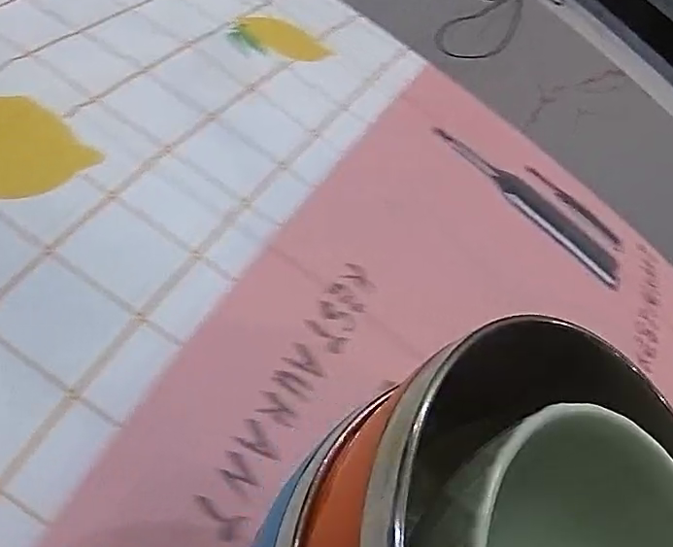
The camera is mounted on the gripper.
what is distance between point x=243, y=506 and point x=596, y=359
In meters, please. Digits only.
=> 0.149
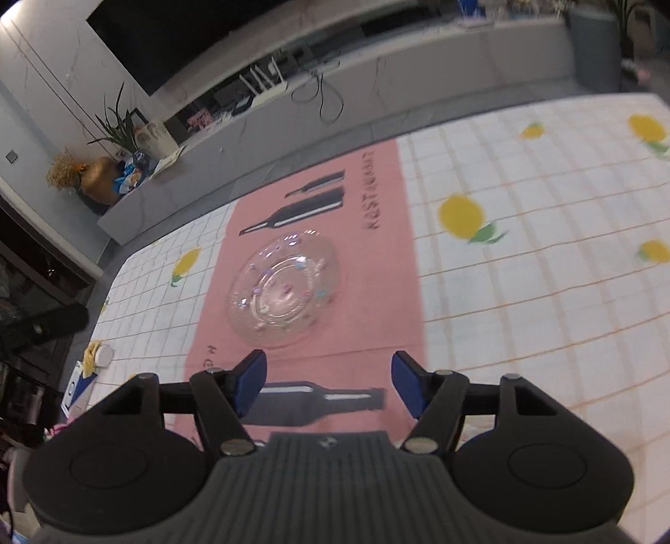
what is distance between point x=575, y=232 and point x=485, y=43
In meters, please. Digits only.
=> 1.266
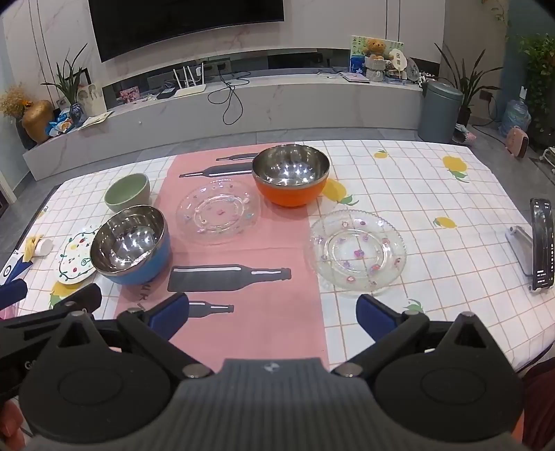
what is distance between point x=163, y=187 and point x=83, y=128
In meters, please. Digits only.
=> 1.502
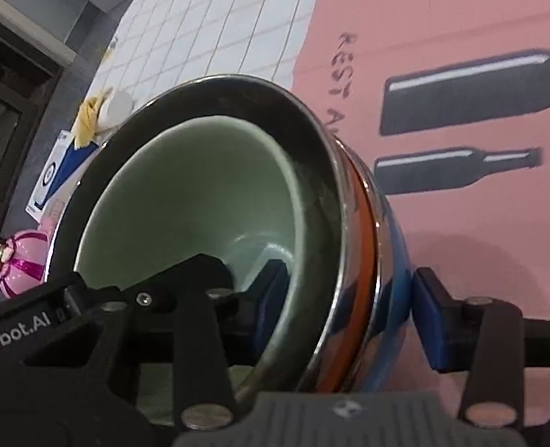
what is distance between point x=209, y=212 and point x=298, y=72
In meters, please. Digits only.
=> 0.228
